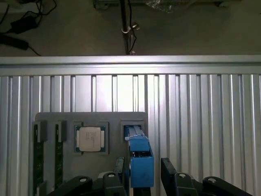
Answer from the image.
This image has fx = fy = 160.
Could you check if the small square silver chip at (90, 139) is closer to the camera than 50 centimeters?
yep

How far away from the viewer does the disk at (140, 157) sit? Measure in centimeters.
I'd estimate 13.9 centimeters.

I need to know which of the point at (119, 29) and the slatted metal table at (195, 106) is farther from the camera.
The point at (119, 29) is the more distant one.

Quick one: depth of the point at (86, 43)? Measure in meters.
Somewhere near 1.148 meters.

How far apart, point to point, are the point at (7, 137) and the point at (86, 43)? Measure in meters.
~0.978 meters

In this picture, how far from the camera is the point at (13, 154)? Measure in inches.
Roughly 11.6 inches from the viewpoint.

